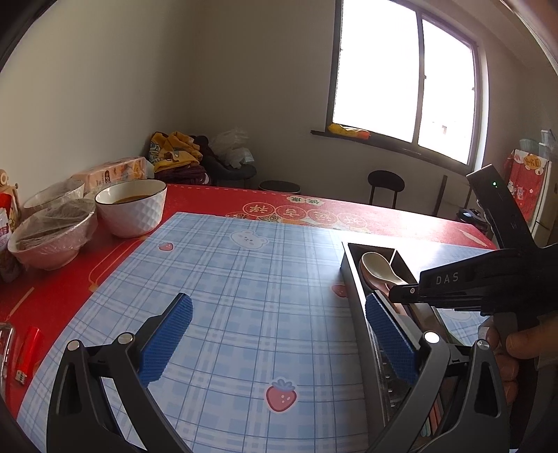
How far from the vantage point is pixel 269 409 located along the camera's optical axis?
0.404ft

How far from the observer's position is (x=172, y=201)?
48.5cm

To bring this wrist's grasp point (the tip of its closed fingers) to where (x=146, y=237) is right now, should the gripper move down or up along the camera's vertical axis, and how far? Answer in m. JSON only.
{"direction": "up", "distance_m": 0.025}

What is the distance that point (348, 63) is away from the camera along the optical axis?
3.441ft

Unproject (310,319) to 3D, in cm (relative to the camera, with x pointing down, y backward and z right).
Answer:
(9.5, -21.6, 3.6)

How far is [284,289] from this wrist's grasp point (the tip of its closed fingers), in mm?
132

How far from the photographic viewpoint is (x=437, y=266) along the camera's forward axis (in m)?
0.33

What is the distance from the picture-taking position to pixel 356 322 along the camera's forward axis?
20.0cm

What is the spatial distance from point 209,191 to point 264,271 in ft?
1.21

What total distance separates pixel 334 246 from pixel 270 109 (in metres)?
1.07

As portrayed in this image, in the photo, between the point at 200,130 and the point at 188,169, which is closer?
the point at 188,169

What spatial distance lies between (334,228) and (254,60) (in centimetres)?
118.8

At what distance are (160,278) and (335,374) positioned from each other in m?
0.23

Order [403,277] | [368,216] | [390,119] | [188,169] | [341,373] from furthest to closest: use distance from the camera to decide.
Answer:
[390,119] > [188,169] > [368,216] > [403,277] > [341,373]

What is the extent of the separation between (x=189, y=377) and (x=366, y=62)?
5.580ft

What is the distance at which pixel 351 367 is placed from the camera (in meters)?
0.16

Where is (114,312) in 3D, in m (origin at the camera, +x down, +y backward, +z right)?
(0.091, -0.177, -0.182)

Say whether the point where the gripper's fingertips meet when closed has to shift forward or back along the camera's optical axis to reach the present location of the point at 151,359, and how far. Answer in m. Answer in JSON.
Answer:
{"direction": "back", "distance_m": 0.070}

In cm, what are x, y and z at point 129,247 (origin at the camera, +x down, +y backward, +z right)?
(2.6, -29.0, -24.2)

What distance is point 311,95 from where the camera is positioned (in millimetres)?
1072

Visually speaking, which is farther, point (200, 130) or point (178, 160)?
point (200, 130)

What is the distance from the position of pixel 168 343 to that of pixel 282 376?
120mm

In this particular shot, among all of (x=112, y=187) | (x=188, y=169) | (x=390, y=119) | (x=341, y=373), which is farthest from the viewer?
(x=390, y=119)

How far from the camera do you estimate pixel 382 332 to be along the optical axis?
83 mm

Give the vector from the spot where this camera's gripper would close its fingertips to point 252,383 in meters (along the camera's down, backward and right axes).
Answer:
(0.090, -0.014, -0.020)

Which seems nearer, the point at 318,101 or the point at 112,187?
the point at 112,187

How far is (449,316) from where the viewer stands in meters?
0.21
